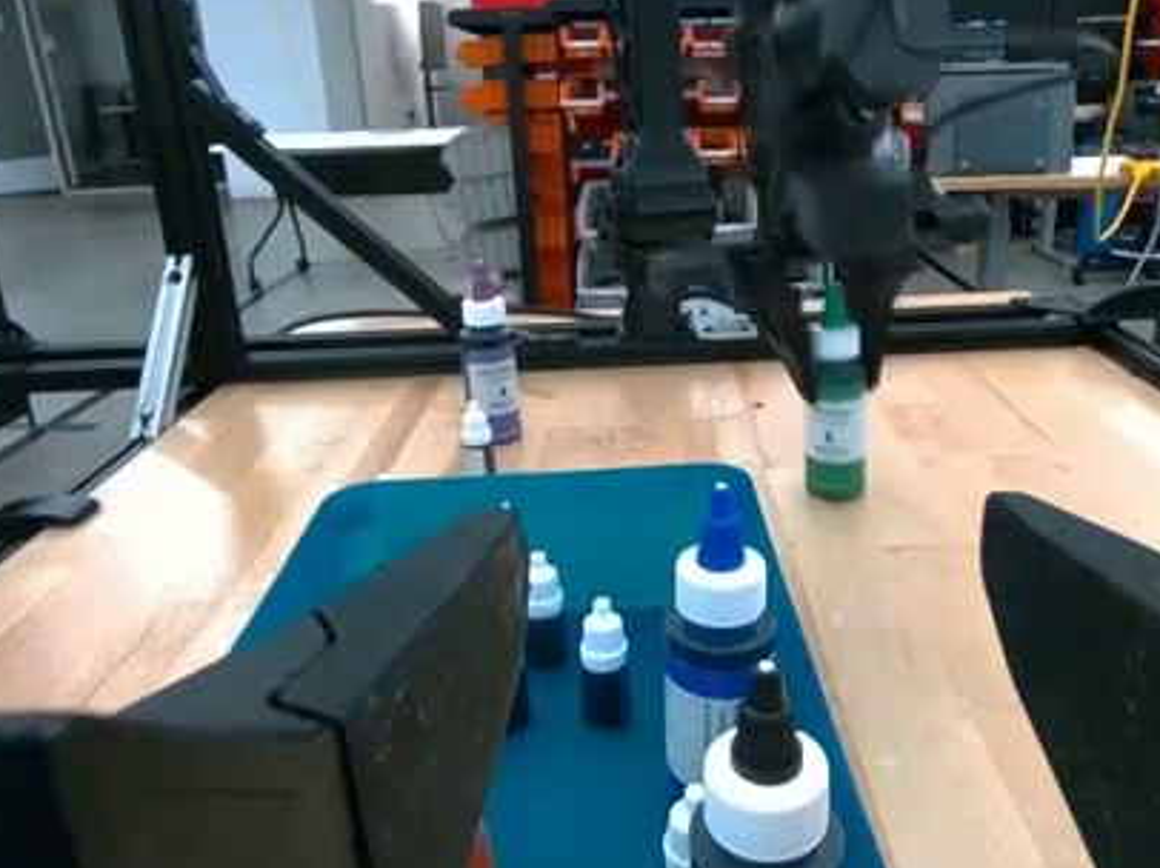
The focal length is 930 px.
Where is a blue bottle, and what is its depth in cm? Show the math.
Pixel: (718, 621)
Opposite edges: (666, 632), (772, 636)
Size in the image = √((772 - 666)² + (636 - 632)²) = 106 px
Real size ≈ 3.3 cm
Distance = focal length · real size / size in the image = 930 · 3.3 / 106 = 29.0 cm
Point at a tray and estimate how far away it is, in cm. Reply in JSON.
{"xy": [581, 795], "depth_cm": 32.5}
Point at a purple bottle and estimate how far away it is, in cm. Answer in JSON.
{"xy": [490, 369], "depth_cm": 60.4}
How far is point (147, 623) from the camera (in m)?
0.435
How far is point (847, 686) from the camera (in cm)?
37.7
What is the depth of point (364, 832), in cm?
6.1
